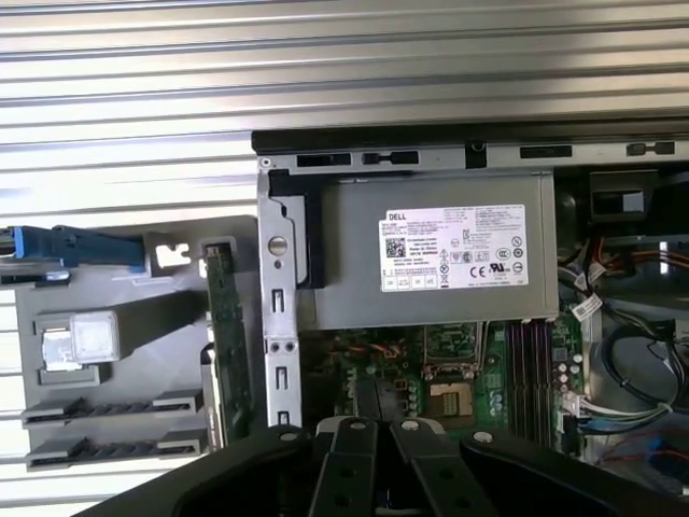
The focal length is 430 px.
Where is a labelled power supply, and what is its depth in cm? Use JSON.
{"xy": [431, 280], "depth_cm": 22.3}
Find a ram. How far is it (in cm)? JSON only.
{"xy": [221, 324], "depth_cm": 30.9}
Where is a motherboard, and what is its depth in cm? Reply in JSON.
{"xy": [355, 349], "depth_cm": 36.4}
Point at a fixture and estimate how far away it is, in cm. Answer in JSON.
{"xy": [130, 377], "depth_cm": 37.0}
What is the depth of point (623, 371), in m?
0.38
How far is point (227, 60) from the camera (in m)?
0.37
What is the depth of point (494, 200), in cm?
22.3
